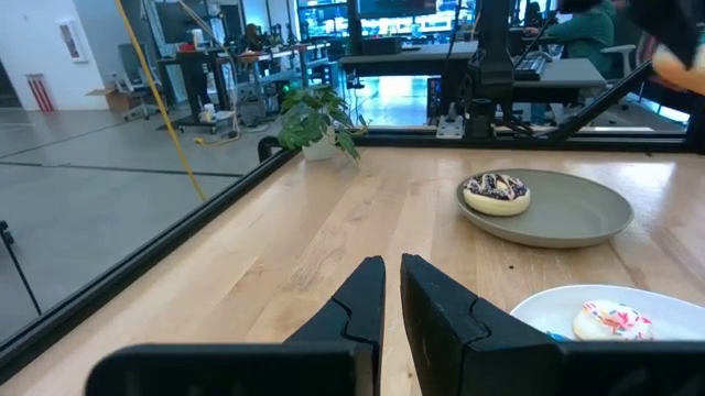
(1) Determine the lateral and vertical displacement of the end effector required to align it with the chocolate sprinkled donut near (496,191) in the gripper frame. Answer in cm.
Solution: 16.1 centimeters right / 8.3 centimeters down.
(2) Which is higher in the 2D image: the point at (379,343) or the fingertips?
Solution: The fingertips.
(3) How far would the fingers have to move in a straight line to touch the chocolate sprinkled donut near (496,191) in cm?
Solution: 36.6 centimeters.
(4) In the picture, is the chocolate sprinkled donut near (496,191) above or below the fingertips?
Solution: Above.
